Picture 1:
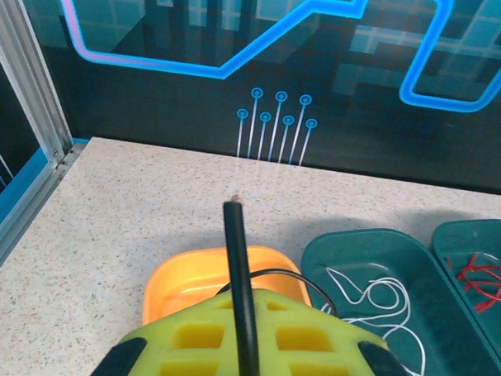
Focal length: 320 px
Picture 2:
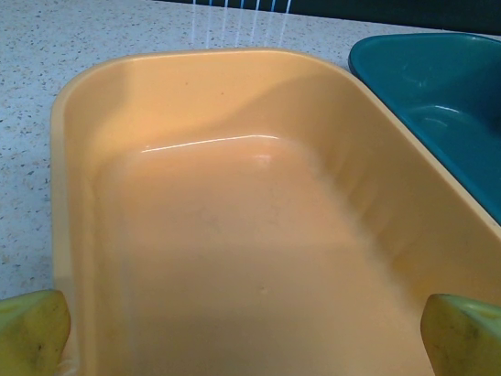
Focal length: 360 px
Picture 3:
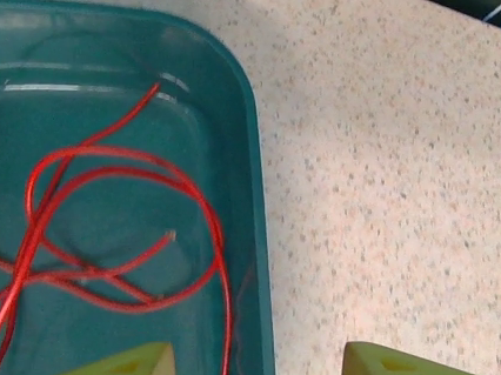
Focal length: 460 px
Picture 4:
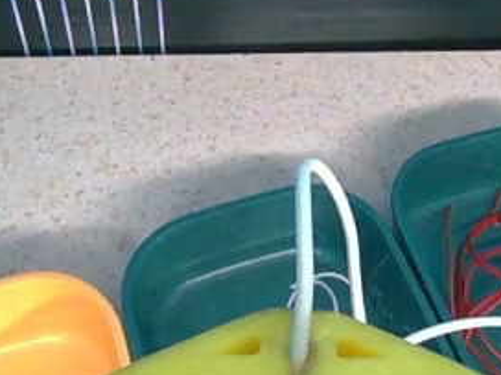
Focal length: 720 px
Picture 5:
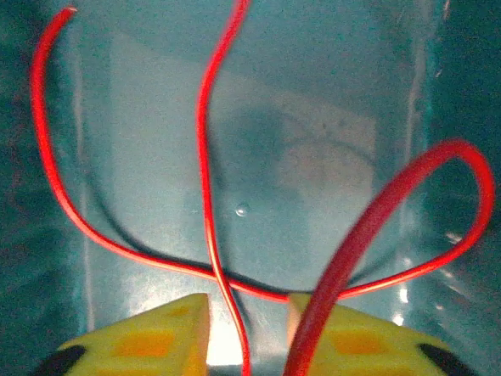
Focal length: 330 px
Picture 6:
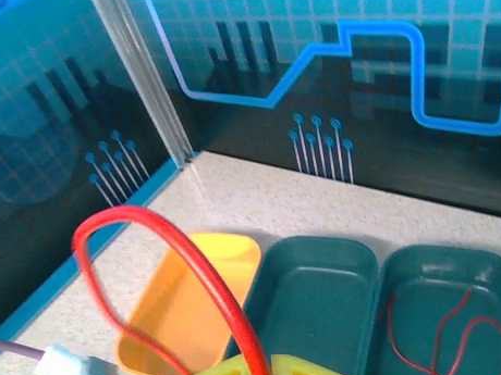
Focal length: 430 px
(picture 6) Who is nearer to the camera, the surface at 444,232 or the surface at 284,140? surface at 444,232
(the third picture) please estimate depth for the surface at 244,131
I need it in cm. 22.3
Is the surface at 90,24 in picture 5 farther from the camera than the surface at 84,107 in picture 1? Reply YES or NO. NO
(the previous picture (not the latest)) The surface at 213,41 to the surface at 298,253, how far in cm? 8.7
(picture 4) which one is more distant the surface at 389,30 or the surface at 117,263 surface at 389,30
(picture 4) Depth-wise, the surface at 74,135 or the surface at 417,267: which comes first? surface at 417,267
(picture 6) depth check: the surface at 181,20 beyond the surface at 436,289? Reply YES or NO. YES
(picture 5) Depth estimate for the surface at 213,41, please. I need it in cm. 12.0
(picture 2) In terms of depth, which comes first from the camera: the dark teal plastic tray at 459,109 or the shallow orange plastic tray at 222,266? shallow orange plastic tray
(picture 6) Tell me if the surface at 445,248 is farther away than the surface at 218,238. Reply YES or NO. NO
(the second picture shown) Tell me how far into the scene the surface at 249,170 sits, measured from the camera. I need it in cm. 23.0
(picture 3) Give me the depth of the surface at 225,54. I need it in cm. 22.5
